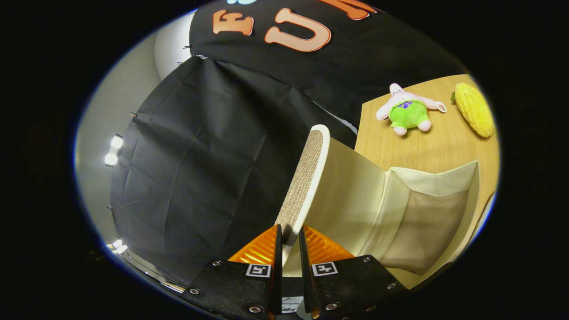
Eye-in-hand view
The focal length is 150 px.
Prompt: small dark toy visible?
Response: no

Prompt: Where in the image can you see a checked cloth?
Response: This image doesn't seem to have a checked cloth in it.

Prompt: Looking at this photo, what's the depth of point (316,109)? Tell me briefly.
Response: The depth is 0.987 m.

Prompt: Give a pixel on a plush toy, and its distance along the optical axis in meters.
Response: (406,113), 0.301 m

